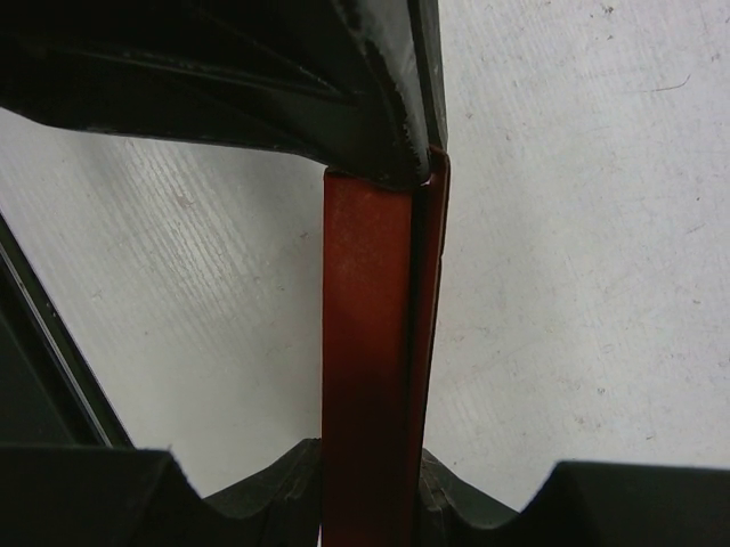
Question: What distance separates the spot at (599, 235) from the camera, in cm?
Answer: 20.8

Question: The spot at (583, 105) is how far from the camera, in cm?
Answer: 19.6

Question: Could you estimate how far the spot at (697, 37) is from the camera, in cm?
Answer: 19.8

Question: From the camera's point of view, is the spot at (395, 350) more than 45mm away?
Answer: yes

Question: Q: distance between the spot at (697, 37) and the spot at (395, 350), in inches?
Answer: 8.2

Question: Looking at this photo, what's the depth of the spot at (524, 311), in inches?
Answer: 8.2

